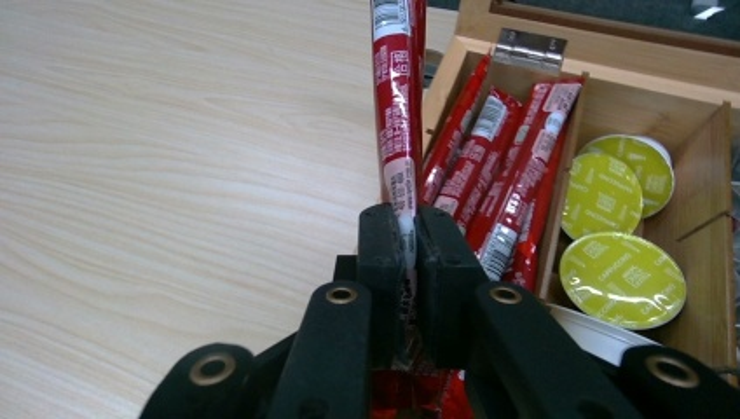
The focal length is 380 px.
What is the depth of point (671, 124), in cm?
21.6
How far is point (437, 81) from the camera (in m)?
0.219
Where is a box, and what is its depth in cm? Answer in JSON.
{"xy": [662, 91], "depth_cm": 20.4}
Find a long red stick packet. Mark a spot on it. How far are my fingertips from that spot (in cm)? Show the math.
Where the fingertips would meet: at (399, 231), depth: about 11.2 cm
Long red stick packet: at (494, 252), depth: about 16.8 cm
Ahead = object depth - fingertip depth = 16.8 - 11.2 = 5.6 cm
Right of the fingertips: about 4.7 cm
Down from the fingertips: about 1.3 cm
Straight-line distance = sqrt(ahead^2 + right^2 + down^2) = sqrt(5.6^2 + 4.7^2 + 1.3^2) = 7.4 cm
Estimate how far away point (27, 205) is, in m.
0.288
